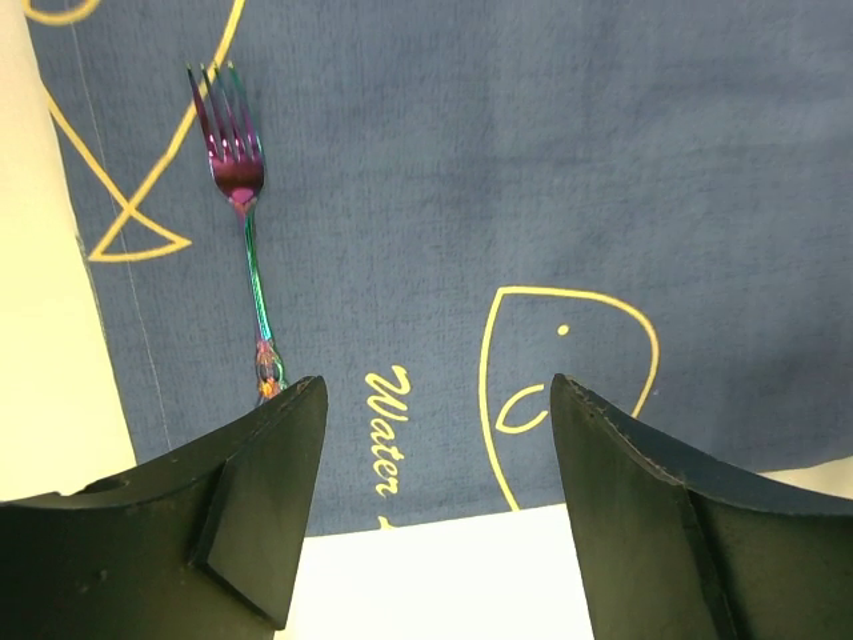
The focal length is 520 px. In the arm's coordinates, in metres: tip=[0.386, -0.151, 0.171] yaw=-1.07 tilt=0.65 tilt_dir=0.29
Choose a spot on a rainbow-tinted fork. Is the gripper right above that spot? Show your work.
Rainbow-tinted fork: at (243, 200)
Going straight down, the gripper lands at: (398, 294)
Error right in the picture ~ -0.079 m
Error up in the picture ~ 0.053 m
Picture right, in the arm's axes = (cos(yaw), sin(yaw)) = (cos(-1.07), sin(-1.07)) = (0.480, -0.877)
Picture up, in the arm's axes = (-sin(yaw), cos(yaw)) = (0.877, 0.480)
Move = error right * picture right + error up * picture up = -0.079 * (0.480, -0.877) + 0.053 * (0.877, 0.480) = (0.009, 0.095) m
New position = tip + move = (0.386, -0.151) + (0.009, 0.095) = (0.395, -0.056) m
Length of the move = sqrt(0.009**2 + 0.095**2) = 0.095 m
Lined up (within 0.02 m)? 0.095 >= 0.02, so no
